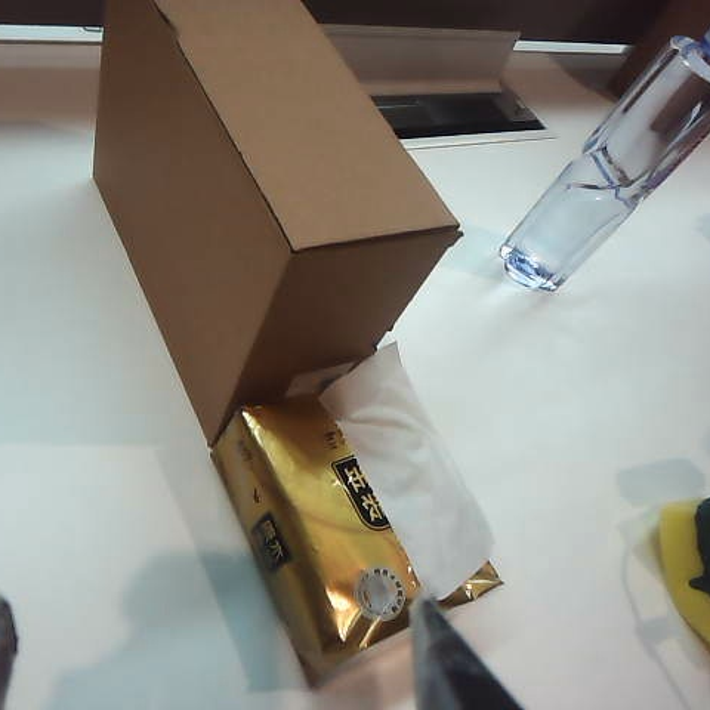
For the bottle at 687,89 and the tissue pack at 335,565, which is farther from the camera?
It's the bottle.
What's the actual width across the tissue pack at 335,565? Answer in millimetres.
Something like 70 millimetres.
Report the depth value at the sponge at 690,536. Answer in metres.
It's about 0.445 metres away.
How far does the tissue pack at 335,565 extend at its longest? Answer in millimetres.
My estimate is 129 millimetres.
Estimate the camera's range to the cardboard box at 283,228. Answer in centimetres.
27.1 centimetres from the camera.
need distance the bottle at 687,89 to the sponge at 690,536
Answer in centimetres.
They're about 29.3 centimetres apart.
